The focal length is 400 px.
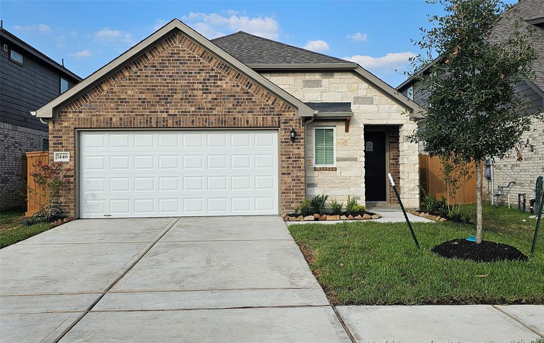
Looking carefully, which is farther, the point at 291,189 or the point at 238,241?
the point at 291,189

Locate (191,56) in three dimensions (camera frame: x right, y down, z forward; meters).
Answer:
(-2.20, -3.14, 10.96)

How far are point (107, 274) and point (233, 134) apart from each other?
20.3 ft

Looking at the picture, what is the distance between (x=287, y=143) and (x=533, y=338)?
8154 millimetres

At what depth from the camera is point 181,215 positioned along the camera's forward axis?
11109 mm

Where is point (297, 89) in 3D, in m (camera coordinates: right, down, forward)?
(0.79, -2.58, 12.60)

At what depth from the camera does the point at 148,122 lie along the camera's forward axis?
35.7 feet

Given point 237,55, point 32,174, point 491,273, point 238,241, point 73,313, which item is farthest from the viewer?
point 237,55

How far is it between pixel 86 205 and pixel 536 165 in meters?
13.4

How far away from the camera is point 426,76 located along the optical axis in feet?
22.5

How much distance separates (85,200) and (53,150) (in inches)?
60.9

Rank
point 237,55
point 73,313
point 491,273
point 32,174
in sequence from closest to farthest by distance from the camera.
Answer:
point 73,313 < point 491,273 < point 32,174 < point 237,55

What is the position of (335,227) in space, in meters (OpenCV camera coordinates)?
(1.44, 1.27, 9.10)

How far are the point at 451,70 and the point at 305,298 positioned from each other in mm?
4475

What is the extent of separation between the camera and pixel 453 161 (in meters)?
6.74

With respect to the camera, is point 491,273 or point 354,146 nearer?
point 491,273

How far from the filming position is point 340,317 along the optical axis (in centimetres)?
411

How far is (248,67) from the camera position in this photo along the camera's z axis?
11.4 meters

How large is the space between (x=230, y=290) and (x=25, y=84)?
15.3 m

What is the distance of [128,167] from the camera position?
11.0 meters

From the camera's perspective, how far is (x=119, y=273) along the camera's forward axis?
577 centimetres

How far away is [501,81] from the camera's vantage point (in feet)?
20.3

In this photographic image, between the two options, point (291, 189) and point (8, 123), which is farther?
point (8, 123)
